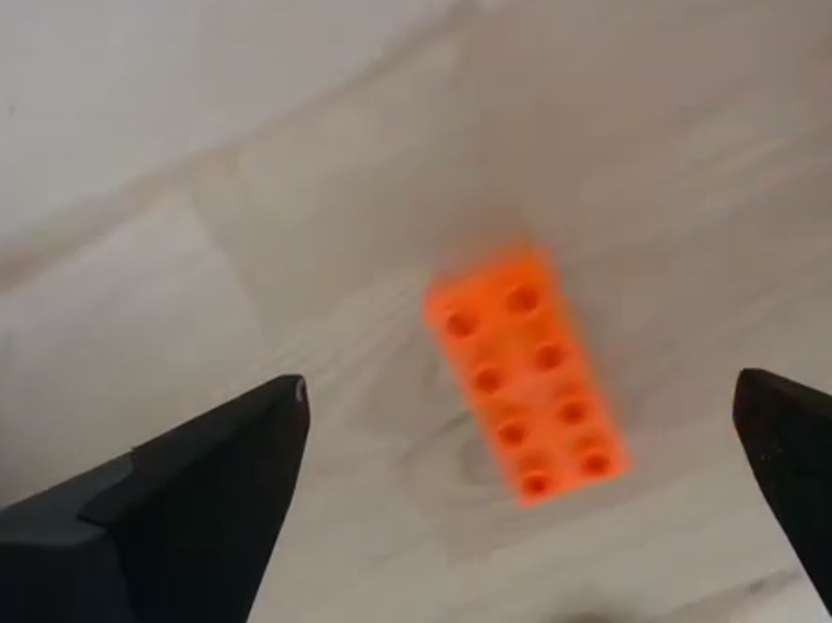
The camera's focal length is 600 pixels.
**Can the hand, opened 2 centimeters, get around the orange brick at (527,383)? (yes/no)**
no

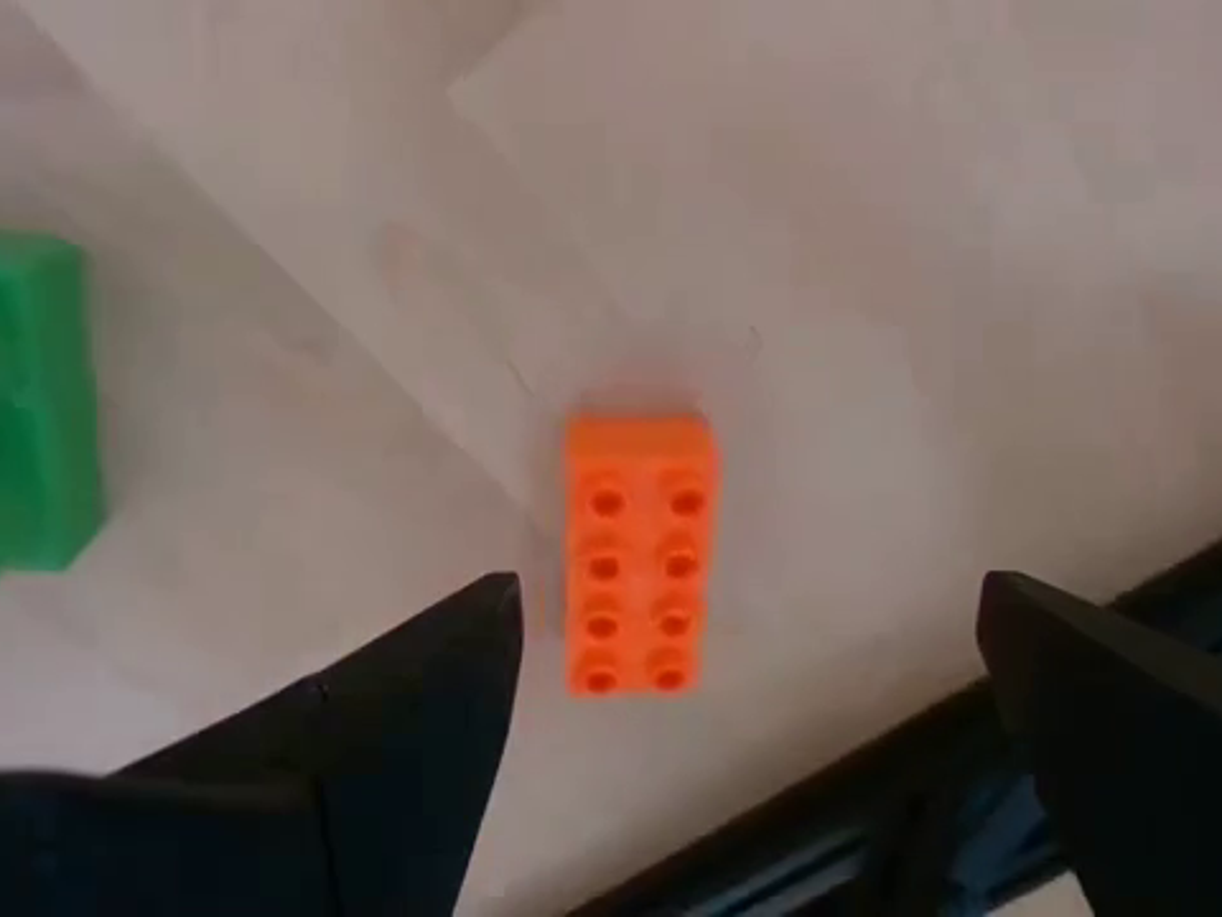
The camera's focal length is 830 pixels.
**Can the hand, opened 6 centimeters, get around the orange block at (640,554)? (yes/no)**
yes

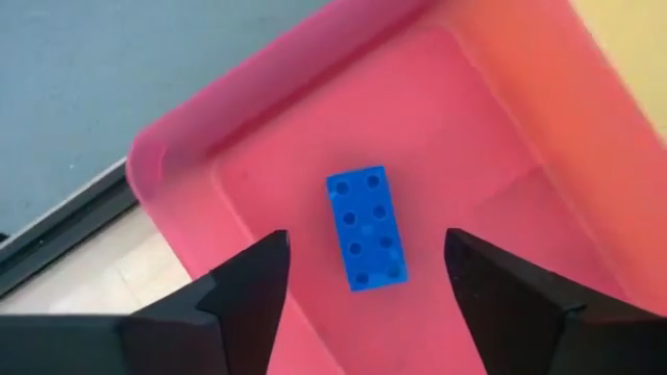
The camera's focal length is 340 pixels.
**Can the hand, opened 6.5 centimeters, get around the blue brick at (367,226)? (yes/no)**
yes

